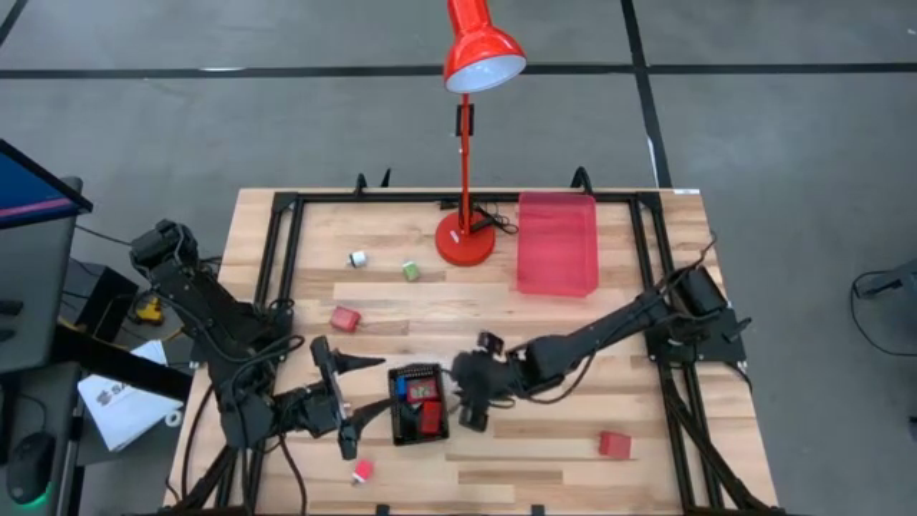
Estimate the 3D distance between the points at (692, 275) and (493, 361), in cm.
35.3
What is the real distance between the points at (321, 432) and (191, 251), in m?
0.35
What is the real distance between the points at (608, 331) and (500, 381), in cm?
17.8
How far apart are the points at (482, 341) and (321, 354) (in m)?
0.33
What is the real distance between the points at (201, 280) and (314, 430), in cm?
36.6
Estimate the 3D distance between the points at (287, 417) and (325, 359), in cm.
9.7
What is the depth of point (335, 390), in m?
0.67
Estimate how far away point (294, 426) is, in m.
0.64
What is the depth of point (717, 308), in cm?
66.0
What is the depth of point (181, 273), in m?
0.65
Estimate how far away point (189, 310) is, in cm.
65.0
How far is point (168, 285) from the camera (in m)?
0.65
